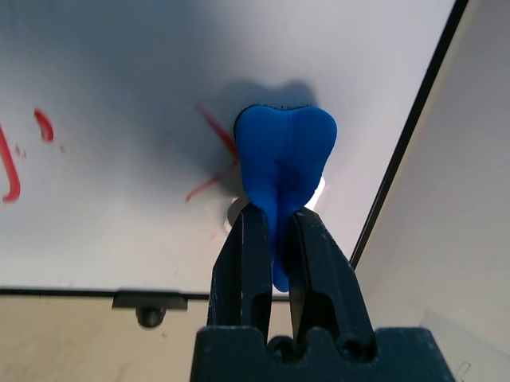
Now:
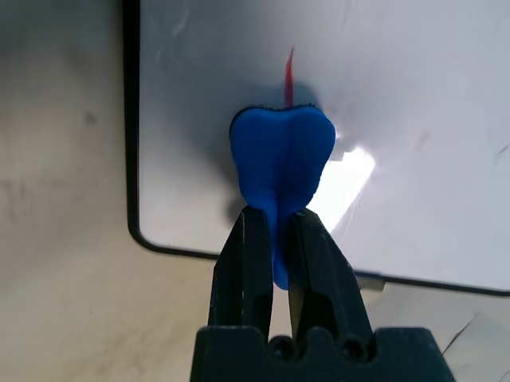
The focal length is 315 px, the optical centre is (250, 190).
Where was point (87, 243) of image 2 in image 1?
out of view
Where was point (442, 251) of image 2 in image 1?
hidden
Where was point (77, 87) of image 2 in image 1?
out of view
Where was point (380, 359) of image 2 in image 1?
on the gripper
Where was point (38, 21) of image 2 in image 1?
out of view
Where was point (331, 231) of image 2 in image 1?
[129, 243]
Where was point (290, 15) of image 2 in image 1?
out of view
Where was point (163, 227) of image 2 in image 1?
out of view
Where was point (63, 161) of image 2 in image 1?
out of view
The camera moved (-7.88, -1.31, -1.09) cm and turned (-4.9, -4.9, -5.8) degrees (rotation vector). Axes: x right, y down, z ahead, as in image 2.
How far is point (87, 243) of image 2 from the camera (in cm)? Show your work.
Match in image 1: out of view, so can't triangulate
Estimated depth ≈ 12.4 cm
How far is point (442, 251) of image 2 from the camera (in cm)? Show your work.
Match in image 1: hidden, so can't triangulate
Estimated depth ≈ 15.5 cm
